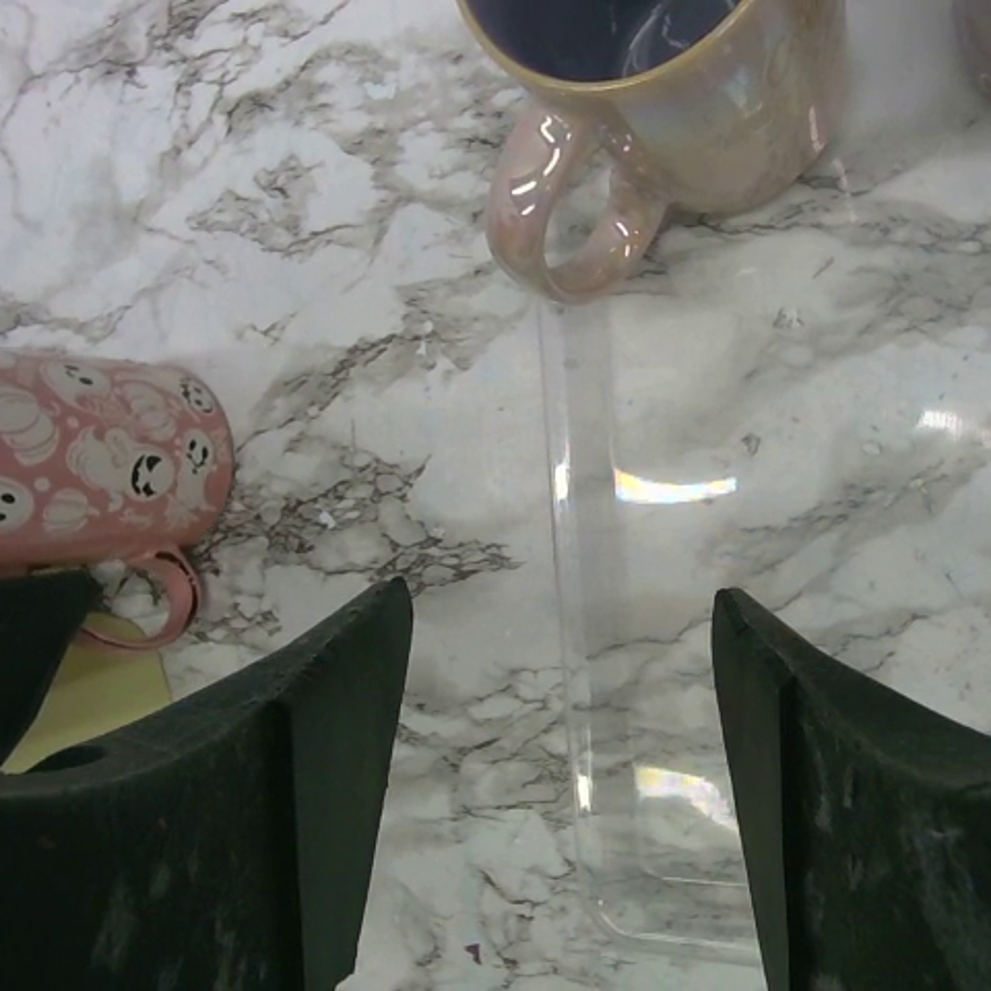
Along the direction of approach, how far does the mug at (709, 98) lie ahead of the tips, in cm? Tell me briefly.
11.4 centimetres.
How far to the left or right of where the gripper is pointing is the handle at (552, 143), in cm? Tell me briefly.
Around 0.3 centimetres left.
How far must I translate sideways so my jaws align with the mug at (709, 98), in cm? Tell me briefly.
My estimate is 3.5 centimetres right.
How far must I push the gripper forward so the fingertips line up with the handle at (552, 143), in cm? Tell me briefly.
The handle at (552, 143) is 11.6 centimetres ahead.
